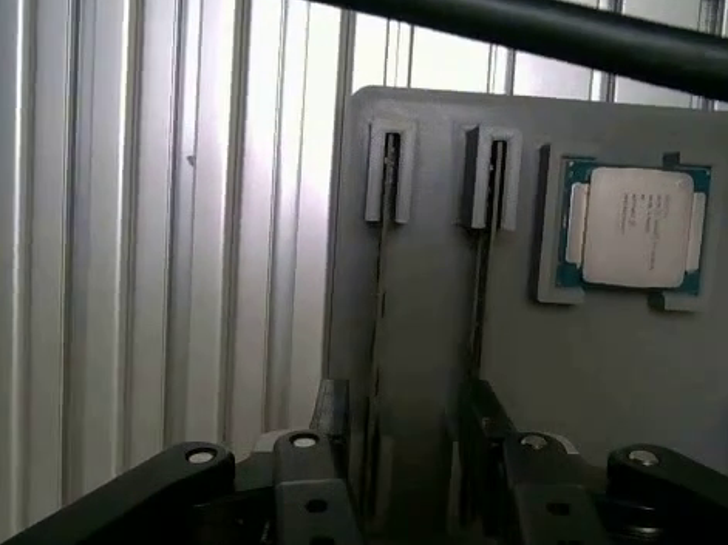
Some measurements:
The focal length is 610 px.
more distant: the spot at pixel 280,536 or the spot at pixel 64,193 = spot at pixel 64,193
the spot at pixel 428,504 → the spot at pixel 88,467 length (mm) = 136
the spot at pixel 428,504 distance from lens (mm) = 239
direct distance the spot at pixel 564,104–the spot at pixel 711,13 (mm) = 71
